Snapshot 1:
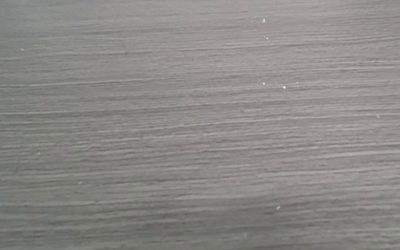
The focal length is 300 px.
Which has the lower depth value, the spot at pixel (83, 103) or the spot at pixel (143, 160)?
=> the spot at pixel (143, 160)
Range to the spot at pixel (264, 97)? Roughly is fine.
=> approx. 21 cm
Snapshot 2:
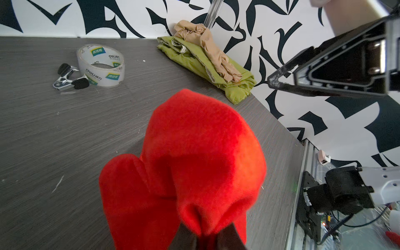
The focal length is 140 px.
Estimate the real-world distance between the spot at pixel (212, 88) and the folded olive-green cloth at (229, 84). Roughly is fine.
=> approx. 7 cm
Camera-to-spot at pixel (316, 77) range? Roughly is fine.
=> approx. 14 cm
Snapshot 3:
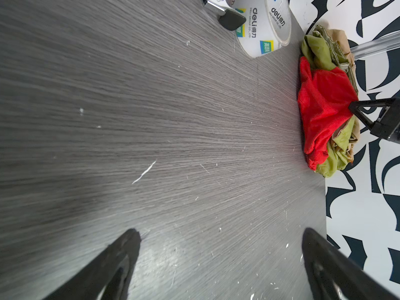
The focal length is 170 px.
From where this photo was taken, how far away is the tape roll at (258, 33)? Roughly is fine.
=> approx. 21 cm
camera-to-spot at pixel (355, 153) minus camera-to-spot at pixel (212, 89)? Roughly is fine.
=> approx. 39 cm
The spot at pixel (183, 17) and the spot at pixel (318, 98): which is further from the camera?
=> the spot at pixel (318, 98)
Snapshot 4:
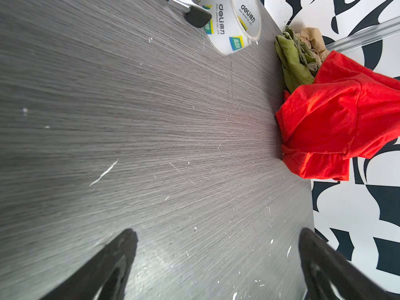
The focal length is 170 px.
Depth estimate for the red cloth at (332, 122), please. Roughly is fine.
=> approx. 31 cm
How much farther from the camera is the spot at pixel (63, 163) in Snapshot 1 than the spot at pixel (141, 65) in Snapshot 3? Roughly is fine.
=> 7 cm
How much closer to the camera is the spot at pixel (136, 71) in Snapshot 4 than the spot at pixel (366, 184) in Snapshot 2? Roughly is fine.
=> 15 cm
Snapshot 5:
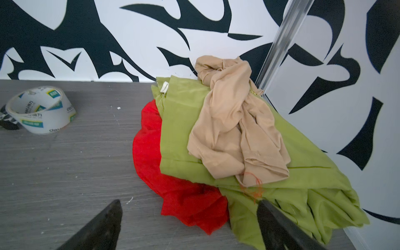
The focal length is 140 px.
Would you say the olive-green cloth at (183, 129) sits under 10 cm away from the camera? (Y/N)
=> N
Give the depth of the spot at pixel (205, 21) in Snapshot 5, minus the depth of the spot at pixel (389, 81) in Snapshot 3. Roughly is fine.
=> -15 cm
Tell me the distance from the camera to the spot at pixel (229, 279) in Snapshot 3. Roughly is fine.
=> approx. 21 cm
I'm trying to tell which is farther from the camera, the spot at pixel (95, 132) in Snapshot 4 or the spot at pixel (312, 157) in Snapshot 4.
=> the spot at pixel (312, 157) in Snapshot 4
